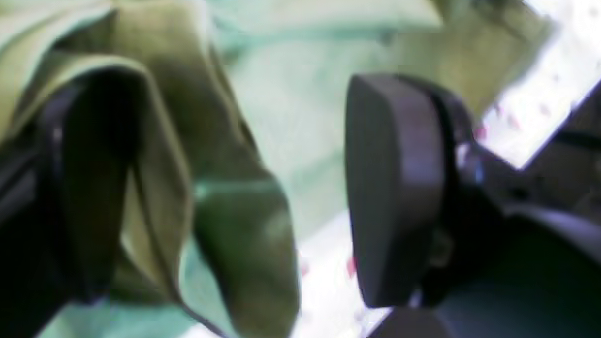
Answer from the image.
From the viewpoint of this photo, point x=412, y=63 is 0.24 metres away.
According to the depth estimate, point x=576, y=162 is 2.16 metres from the camera.
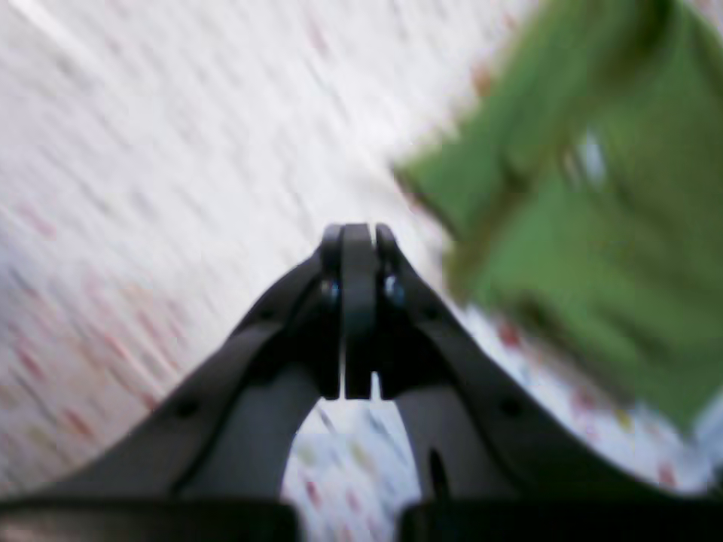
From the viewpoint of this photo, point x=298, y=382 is 0.09 metres away.
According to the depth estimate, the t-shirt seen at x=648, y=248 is 0.23 metres from the camera.
